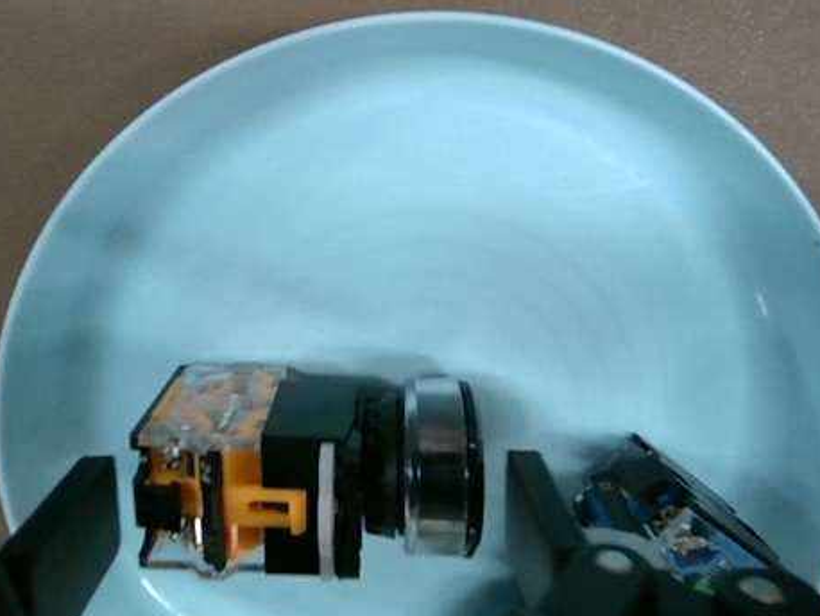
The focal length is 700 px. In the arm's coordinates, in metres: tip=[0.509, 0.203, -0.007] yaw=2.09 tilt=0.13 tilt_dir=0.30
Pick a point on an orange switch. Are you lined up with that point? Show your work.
Orange switch: at (308, 477)
Spot straight below the gripper: (314, 470)
Offset right in the picture ≈ 0.003 m
Offset up in the picture ≈ 0.019 m
Picture right, in the arm's axes = (cos(yaw), sin(yaw)) = (cos(2.09), sin(2.09)) = (-0.496, 0.868)
Picture up, in the arm's axes = (-sin(yaw), cos(yaw)) = (-0.868, -0.496)
Move = offset right · picture right + offset up · picture up = 0.003 · (-0.496, 0.868) + 0.019 · (-0.868, -0.496) = (-0.018, -0.007) m
New position = tip + move = (0.509, 0.203) + (-0.018, -0.007) = (0.491, 0.196) m
Distance to move = √((-0.018)² + (-0.007)²) = 0.019 m
Lined up (within 0.02 m)? 0.019 < 0.02, so yes
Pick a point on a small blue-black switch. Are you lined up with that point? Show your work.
Small blue-black switch: at (665, 523)
Spot straight below the gripper: (314, 470)
Offset right in the picture ≈ 0.075 m
Offset up in the picture ≈ 0.000 m
Picture right, in the arm's axes = (cos(yaw), sin(yaw)) = (cos(2.09), sin(2.09)) = (-0.496, 0.868)
Picture up, in the arm's axes = (-sin(yaw), cos(yaw)) = (-0.868, -0.496)
Move = offset right · picture right + offset up · picture up = 0.075 · (-0.496, 0.868) + 0.000 · (-0.868, -0.496) = (-0.037, 0.065) m
New position = tip + move = (0.509, 0.203) + (-0.037, 0.065) = (0.472, 0.268) m
Distance to move = √((-0.037)² + 0.065²) = 0.075 m
Lined up (within 0.02 m)? 0.075 ≥ 0.02, so no
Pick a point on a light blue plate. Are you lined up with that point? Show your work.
Light blue plate: at (496, 237)
Spot straight below the gripper: (314, 470)
Offset right in the picture ≈ 0.043 m
Offset up in the picture ≈ 0.056 m
Picture right, in the arm's axes = (cos(yaw), sin(yaw)) = (cos(2.09), sin(2.09)) = (-0.496, 0.868)
Picture up, in the arm's axes = (-sin(yaw), cos(yaw)) = (-0.868, -0.496)
Move = offset right · picture right + offset up · picture up = 0.043 · (-0.496, 0.868) + 0.056 · (-0.868, -0.496) = (-0.070, 0.010) m
New position = tip + move = (0.509, 0.203) + (-0.070, 0.010) = (0.439, 0.213) m
Distance to move = √((-0.070)² + 0.010²) = 0.071 m
Lined up (within 0.02 m)? 0.071 ≥ 0.02, so no
